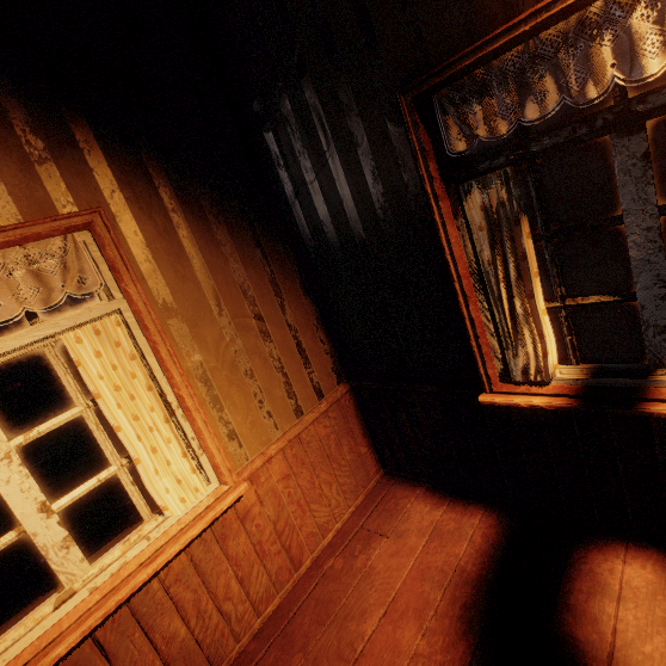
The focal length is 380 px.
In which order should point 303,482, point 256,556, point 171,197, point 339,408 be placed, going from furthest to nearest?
point 339,408, point 303,482, point 256,556, point 171,197

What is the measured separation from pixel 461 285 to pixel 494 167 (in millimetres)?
569

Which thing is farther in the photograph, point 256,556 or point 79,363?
point 256,556

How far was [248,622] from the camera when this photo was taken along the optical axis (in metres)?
2.26

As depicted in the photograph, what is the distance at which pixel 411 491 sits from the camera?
2877 mm

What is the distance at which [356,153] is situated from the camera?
2093 mm

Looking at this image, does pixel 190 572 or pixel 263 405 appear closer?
pixel 190 572

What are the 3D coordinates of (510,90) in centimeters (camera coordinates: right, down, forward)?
(70, -96, 147)

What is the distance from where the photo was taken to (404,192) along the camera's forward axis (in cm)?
202

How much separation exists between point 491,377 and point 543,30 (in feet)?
5.02

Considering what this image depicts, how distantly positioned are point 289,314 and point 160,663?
195cm

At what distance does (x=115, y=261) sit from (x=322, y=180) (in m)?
1.25

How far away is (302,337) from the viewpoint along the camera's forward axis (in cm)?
271

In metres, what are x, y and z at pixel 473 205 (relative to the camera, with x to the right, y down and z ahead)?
(0.66, -0.60, 1.77)

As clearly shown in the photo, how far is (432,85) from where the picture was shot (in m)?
1.62

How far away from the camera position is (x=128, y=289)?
1.87 m

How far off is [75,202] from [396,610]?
264cm

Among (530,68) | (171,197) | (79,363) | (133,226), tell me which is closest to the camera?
(530,68)

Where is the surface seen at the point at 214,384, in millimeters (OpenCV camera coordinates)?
(-687, 297, 2235)

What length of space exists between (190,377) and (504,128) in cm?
194

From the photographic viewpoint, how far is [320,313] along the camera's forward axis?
284 cm

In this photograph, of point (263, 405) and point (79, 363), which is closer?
point (79, 363)

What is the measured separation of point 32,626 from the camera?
1614mm
